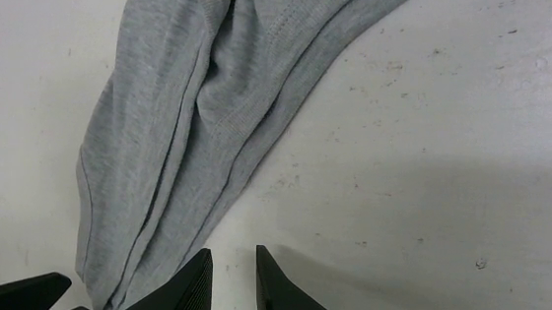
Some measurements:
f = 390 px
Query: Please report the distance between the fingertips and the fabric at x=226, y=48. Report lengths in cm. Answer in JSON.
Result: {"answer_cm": 9}
